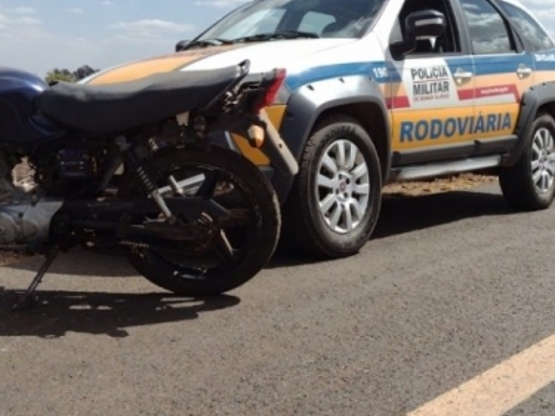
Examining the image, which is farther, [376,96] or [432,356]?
[376,96]

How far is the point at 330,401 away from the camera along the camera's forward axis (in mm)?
3161

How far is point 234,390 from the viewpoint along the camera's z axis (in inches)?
129

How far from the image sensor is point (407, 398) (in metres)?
3.21

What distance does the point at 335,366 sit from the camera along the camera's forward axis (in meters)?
3.56

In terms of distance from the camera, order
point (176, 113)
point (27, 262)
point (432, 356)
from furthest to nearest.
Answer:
point (27, 262), point (176, 113), point (432, 356)

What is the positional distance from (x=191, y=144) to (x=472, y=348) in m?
1.72

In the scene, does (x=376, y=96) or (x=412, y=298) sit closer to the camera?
(x=412, y=298)

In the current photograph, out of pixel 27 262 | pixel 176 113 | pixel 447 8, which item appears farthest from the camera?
pixel 447 8

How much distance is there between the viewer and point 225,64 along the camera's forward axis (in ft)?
17.7

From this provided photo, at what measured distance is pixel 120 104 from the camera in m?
4.42

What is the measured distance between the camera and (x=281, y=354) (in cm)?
370

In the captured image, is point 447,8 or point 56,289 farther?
point 447,8

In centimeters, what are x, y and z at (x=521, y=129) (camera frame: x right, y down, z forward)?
(200, -64, 756)

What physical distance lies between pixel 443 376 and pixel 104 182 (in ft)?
6.77

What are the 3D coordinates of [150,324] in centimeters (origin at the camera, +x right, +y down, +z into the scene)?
(-60, 55, 418)

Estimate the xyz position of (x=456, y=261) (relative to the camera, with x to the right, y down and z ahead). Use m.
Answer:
(1.10, 0.33, 5.63)

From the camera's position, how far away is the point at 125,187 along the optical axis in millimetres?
4571

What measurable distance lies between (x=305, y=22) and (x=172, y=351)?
3429 mm

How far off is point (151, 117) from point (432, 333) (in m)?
1.71

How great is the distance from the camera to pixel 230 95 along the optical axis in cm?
453

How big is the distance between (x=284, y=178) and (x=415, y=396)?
87.3 inches

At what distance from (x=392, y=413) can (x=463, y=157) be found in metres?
4.21
